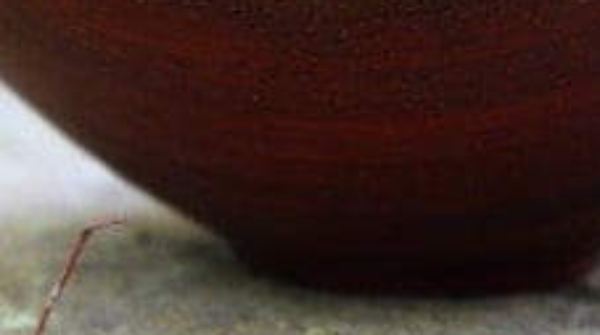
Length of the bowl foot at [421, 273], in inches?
approx. 2.2 inches
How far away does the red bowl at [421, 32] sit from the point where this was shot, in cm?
approx. 50.3 centimetres
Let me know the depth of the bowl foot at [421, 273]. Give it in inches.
approx. 22.1 inches
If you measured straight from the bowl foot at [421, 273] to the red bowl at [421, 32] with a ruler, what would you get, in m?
approx. 0.068 metres
